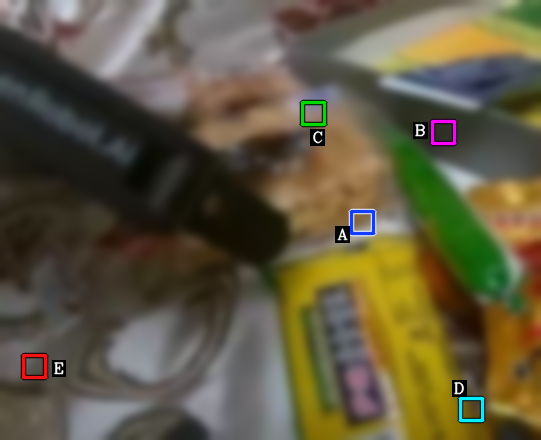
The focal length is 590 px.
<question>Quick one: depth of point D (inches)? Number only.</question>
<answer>6.1</answer>
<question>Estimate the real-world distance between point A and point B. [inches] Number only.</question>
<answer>2.4</answer>
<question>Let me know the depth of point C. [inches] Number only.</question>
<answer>9.3</answer>
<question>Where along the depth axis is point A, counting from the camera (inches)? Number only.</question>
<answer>8.5</answer>
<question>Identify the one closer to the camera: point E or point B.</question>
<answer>point E</answer>
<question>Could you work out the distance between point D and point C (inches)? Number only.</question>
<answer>5.2</answer>
